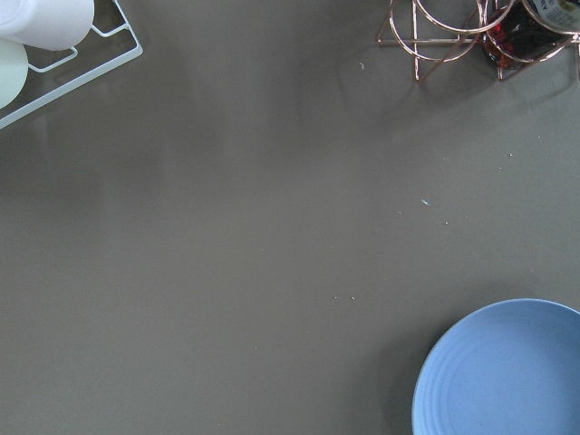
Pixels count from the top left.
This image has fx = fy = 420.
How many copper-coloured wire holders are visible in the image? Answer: One wire holder.
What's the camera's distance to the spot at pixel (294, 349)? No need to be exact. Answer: 17 inches
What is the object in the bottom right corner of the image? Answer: It is a round blue dish that resembles a plate or shallow bowl.
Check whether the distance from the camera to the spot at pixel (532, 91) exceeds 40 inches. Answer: no
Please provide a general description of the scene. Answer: The photo looks down on a mostly empty grey surface with a few small specks scattered across it. A white rack holding pale rounded items is partly visible at the upper left, and a copper-coloured wire holder with a container of dark red contents is at the upper right. A round blue dish is partly visible at the lower right.
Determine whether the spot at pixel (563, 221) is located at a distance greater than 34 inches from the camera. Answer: no
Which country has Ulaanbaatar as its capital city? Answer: Ulaanbaatar is the capital city of Mongolia.
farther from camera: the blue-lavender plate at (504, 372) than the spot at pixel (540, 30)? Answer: yes
